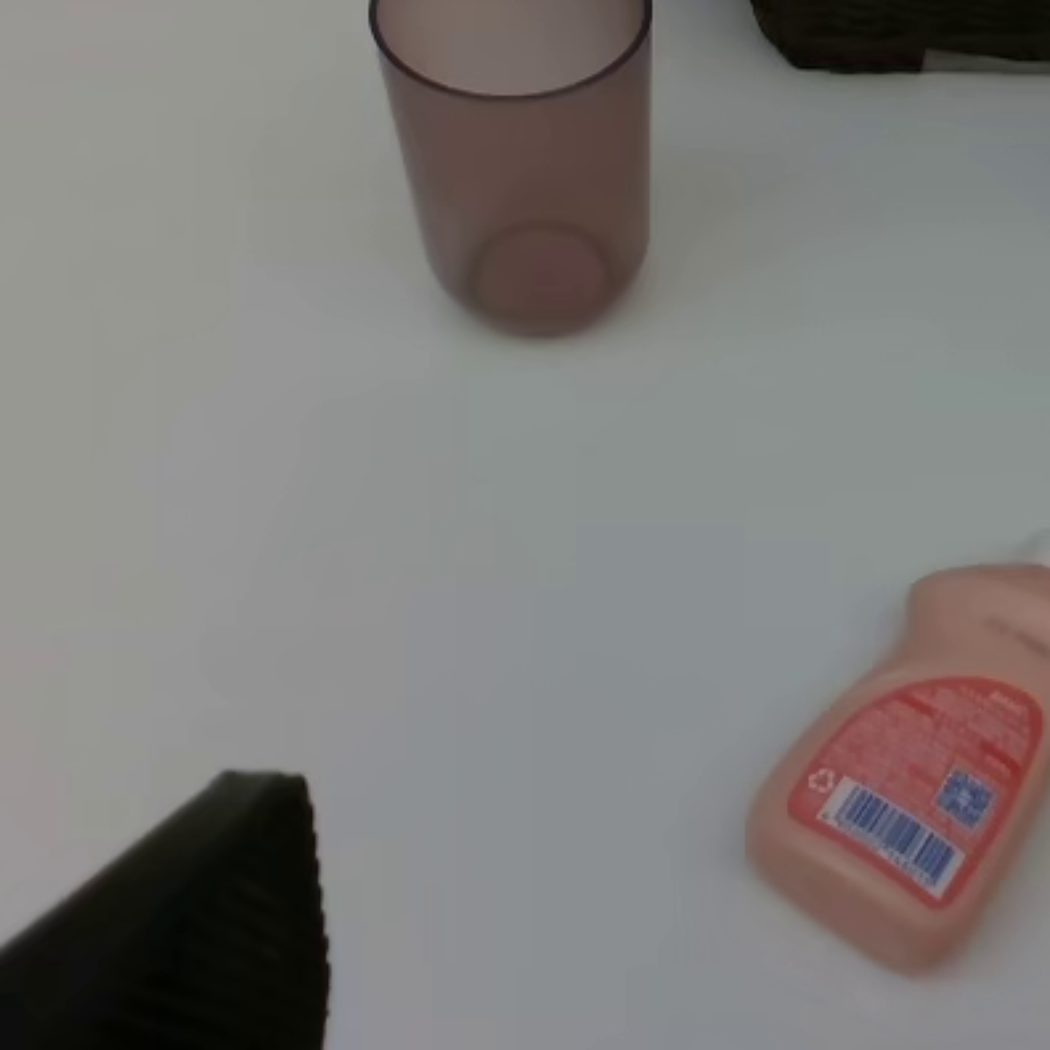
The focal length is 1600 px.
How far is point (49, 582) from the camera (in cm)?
41.1
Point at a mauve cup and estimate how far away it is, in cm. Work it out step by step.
Pixel: (513, 22)
Edge pixels: (396, 125), (648, 125)
Apparent span = 648 - 396 = 252 px
Actual span ≈ 6.3 cm
Distance = focal length * actual span / apparent span = 1600 * 6.3 / 252 = 40.0 cm
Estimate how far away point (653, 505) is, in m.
0.434
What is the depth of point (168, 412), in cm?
44.3
